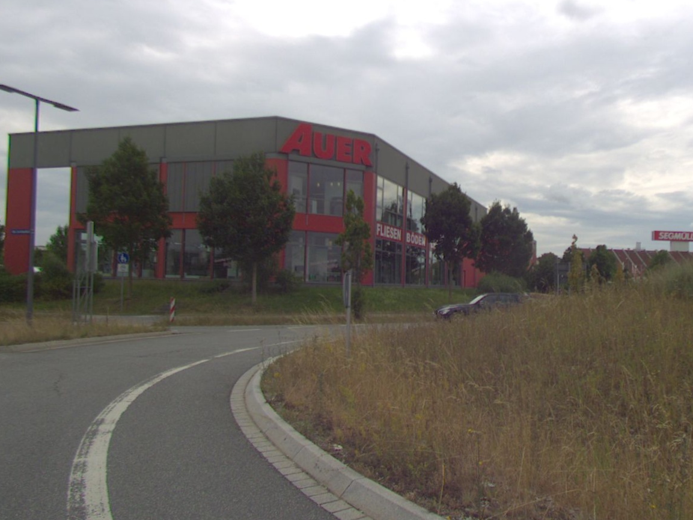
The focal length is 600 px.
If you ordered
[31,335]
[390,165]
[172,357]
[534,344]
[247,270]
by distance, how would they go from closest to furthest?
1. [534,344]
2. [172,357]
3. [31,335]
4. [247,270]
5. [390,165]

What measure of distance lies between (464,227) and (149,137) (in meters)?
23.0

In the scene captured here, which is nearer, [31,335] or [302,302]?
[31,335]

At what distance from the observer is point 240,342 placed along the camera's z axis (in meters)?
16.8

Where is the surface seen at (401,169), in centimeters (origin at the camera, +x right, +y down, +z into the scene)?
(459, -720, 4878)

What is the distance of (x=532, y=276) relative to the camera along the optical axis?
7662cm

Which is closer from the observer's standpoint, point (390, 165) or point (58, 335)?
point (58, 335)

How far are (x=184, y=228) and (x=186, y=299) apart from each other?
7770 mm

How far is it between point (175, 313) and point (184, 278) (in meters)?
10.5

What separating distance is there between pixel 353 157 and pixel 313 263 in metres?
7.81

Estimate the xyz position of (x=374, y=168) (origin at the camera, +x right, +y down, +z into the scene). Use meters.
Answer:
(2.14, -6.42, 43.62)

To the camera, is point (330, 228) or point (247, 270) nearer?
point (247, 270)

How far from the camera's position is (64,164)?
47799 millimetres

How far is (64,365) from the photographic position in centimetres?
1191

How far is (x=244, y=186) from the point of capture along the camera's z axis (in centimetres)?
3218

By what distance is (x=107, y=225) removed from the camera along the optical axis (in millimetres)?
37225

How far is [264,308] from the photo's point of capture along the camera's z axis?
33097mm

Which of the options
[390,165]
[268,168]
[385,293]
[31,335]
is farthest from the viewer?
[390,165]

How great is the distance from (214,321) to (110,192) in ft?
40.2

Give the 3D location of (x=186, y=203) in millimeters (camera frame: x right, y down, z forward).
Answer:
(-10806, -3770, 43054)

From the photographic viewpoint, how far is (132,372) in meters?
10.6

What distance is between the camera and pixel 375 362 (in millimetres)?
11568

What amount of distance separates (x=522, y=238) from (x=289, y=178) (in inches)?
1044
